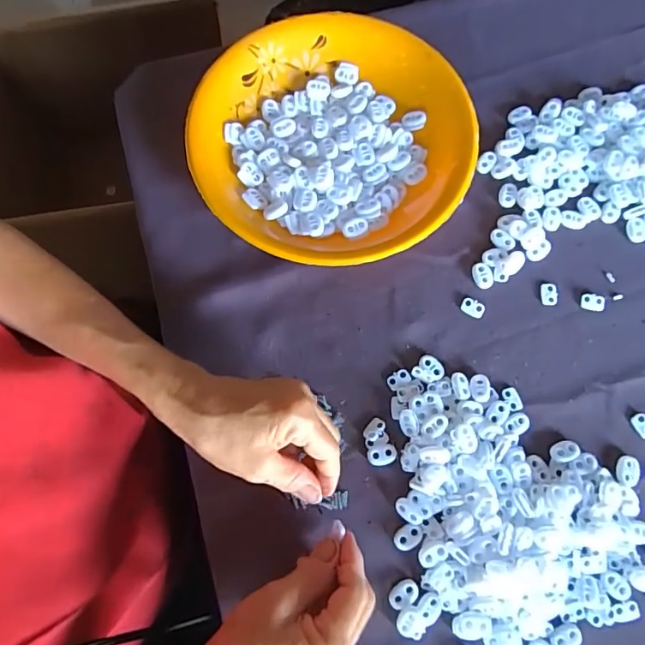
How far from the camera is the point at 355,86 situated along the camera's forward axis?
1.484 feet

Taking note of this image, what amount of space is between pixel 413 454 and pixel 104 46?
88.1 centimetres

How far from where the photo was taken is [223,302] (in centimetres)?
40.2

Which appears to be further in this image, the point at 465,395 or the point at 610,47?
the point at 610,47

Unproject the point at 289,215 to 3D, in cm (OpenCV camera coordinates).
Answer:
(-2.8, -9.1, 40.5)

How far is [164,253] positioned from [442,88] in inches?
11.36

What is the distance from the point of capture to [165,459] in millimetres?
416

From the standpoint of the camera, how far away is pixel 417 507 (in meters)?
0.358

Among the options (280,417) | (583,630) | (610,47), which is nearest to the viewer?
(280,417)

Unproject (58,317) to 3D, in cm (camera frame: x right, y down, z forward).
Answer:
(-17.1, -0.3, 31.1)

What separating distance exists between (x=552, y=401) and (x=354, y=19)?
1.271ft

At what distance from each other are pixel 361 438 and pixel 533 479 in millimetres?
133

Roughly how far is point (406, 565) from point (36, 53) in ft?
3.318

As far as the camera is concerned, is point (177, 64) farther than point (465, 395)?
Yes

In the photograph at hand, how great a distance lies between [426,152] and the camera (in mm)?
428

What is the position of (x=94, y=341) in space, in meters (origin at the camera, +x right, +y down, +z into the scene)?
(-0.145, 0.012, 0.305)

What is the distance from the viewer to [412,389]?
0.384 m

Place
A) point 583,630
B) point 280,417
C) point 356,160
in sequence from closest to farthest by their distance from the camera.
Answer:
point 280,417
point 583,630
point 356,160

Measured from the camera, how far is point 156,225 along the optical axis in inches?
16.92

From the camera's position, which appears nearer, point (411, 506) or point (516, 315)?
point (411, 506)

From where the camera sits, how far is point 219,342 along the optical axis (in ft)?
1.299

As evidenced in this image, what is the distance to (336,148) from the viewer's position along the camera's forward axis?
430mm

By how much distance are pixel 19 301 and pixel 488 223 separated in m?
0.373
